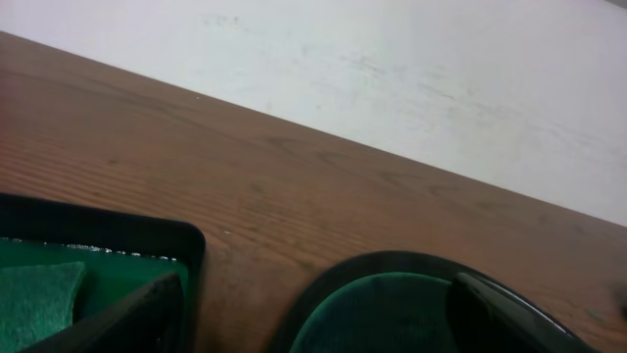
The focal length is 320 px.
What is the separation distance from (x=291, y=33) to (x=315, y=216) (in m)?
0.310

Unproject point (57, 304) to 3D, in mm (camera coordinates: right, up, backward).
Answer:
(-161, -79, -195)

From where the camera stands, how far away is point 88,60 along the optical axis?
1.796ft

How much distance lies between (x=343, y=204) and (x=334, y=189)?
0.105 ft

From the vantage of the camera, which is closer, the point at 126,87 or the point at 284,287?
the point at 284,287

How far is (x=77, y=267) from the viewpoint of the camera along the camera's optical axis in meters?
0.217

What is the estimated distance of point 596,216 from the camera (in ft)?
2.395

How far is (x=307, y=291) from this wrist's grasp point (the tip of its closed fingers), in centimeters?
20.6

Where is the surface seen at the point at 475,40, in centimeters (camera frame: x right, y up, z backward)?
(26.5, 22.6, -52.5)

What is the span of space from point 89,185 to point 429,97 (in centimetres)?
52.8

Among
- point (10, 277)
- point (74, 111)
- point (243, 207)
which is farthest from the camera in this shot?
point (74, 111)

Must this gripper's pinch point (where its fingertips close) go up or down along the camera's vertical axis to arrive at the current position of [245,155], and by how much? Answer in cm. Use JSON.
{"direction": "up", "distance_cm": 6.5}

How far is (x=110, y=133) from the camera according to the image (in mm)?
402

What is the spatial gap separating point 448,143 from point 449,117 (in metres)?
0.056

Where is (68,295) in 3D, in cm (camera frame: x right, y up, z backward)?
(-15.9, -7.6, -20.2)

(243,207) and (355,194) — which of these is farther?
(355,194)

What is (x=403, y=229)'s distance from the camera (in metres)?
0.432

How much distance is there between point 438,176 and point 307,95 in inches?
11.60

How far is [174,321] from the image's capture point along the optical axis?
9.1cm

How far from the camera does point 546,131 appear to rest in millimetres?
616

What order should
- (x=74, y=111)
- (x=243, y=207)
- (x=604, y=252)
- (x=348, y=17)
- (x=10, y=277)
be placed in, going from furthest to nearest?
(x=604, y=252)
(x=348, y=17)
(x=74, y=111)
(x=243, y=207)
(x=10, y=277)

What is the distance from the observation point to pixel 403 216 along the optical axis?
460mm

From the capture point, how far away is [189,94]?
56.3cm

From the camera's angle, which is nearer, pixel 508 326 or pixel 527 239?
pixel 508 326

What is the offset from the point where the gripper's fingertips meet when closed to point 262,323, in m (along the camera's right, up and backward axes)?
(-0.043, -0.086, -0.164)

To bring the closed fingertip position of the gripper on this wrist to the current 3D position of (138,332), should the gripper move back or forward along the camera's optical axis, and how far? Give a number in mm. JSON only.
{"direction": "back", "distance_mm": 22}

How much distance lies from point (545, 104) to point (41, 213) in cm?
74.2
